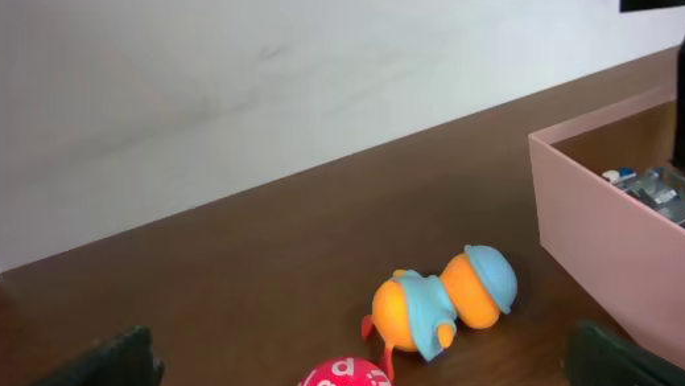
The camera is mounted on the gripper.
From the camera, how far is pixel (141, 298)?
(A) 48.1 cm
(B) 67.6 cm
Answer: A
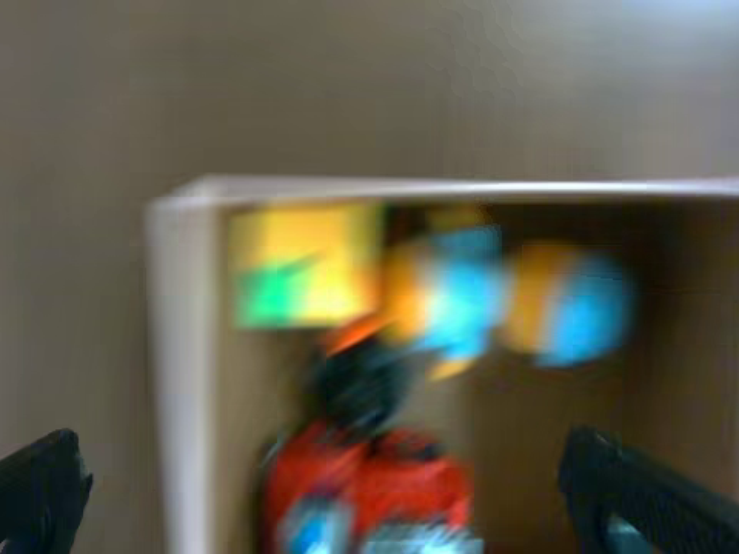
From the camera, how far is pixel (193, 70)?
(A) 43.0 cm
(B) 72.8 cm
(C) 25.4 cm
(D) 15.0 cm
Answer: C
